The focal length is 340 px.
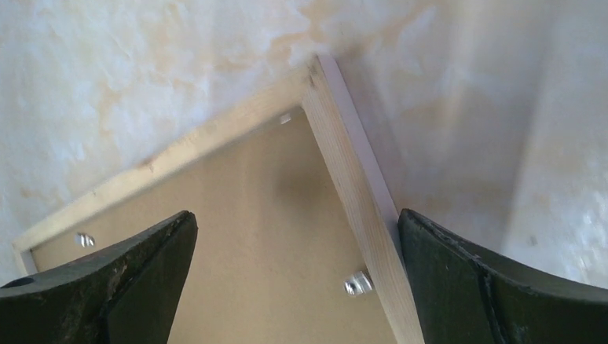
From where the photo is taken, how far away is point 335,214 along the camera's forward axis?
0.561 feet

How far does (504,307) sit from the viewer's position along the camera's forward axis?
0.07m

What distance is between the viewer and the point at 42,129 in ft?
0.93

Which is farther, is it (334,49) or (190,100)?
(190,100)

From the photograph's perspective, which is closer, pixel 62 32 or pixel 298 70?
pixel 298 70

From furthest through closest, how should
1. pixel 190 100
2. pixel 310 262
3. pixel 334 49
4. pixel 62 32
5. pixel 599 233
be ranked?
pixel 62 32 > pixel 190 100 > pixel 310 262 > pixel 334 49 > pixel 599 233

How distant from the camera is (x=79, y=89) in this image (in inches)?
9.90

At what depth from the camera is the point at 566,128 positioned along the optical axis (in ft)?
0.40

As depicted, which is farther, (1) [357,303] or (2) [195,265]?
(2) [195,265]

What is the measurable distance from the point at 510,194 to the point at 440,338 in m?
0.07

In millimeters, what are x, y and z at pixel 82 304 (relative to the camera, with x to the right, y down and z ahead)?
(-48, 28, 73)

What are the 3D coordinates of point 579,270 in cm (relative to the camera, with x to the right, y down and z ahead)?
(10.5, 3.8, 12.8)

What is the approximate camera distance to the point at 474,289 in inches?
3.35

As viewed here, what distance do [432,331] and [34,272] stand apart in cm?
37.5

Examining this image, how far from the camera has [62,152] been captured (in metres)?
0.28

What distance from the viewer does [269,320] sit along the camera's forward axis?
203mm

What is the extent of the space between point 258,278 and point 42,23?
0.845 ft

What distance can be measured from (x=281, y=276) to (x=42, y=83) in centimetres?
25.3

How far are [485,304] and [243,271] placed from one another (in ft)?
0.50

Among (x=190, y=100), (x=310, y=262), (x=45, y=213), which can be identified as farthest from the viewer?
(x=45, y=213)

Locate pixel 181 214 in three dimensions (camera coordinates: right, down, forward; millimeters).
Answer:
(-49, 17, 137)

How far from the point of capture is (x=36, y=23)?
0.865 ft

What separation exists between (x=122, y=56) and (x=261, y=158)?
126 mm
